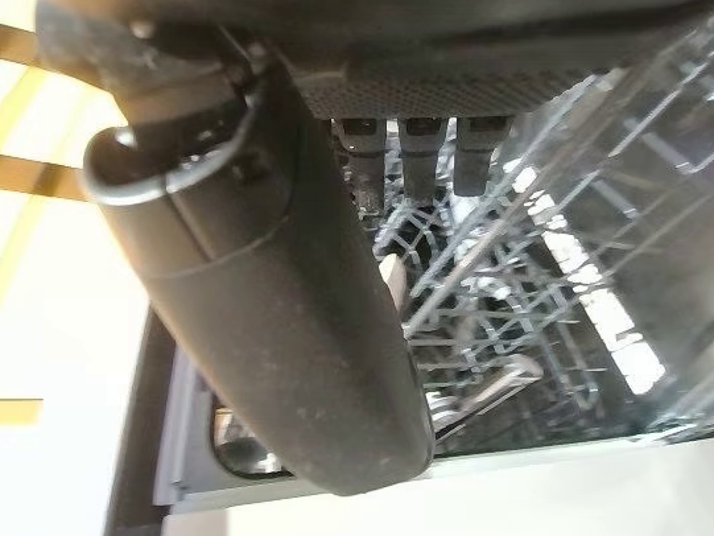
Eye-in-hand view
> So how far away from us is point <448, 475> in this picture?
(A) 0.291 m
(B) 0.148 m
(A)
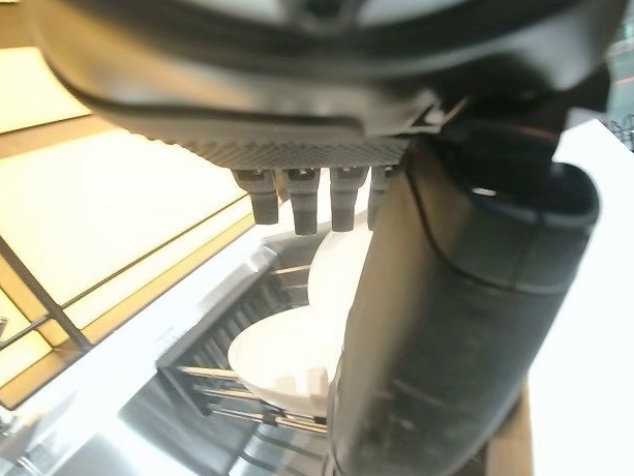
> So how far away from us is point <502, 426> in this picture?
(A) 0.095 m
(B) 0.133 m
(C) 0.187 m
(B)
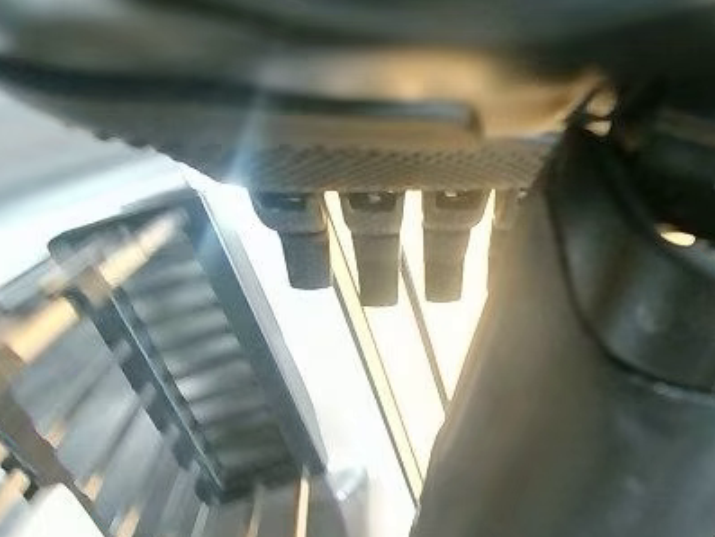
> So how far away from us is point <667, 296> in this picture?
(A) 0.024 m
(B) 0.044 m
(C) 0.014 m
(B)
